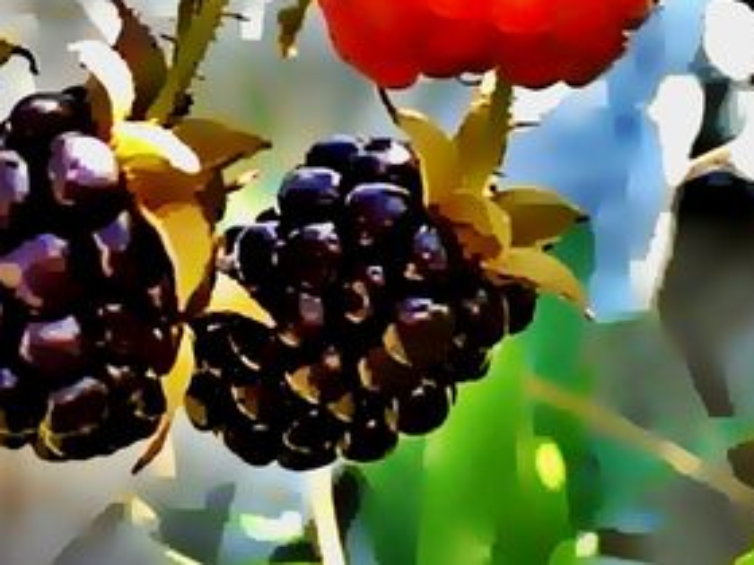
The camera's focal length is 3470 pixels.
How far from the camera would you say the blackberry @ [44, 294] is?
It's 203 mm away.

